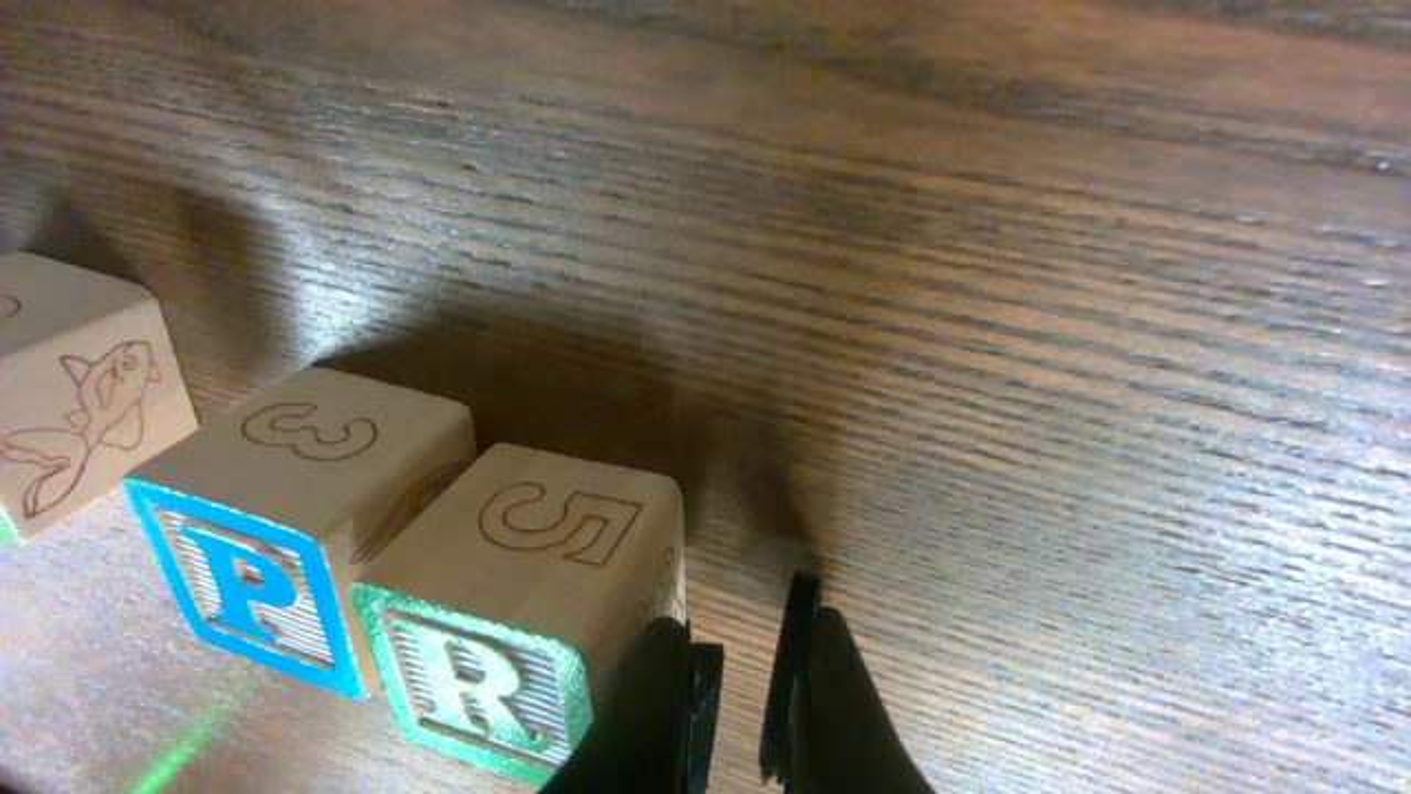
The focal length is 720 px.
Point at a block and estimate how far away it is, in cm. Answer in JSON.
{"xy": [276, 499], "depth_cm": 8.5}
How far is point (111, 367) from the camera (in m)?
0.110
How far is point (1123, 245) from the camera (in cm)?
6.7
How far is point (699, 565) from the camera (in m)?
0.105
